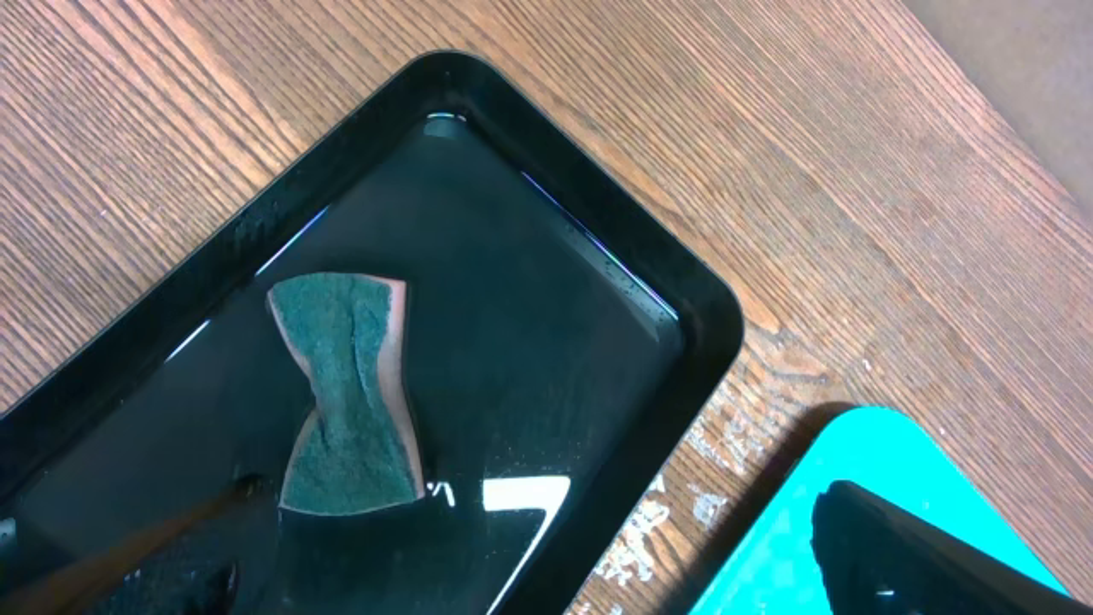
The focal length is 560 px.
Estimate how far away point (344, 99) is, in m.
0.256
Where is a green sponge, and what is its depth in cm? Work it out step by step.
Pixel: (350, 397)
Endpoints: (336, 273), (352, 514)
Apparent span = √((352 − 336)² + (514 − 273)²) = 242 px
Physical span ≈ 8.9 cm
Depth = focal length × physical span ÷ apparent span = 560 × 8.9 ÷ 242 = 20.6 cm
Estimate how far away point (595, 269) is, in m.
0.270
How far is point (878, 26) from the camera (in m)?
0.366
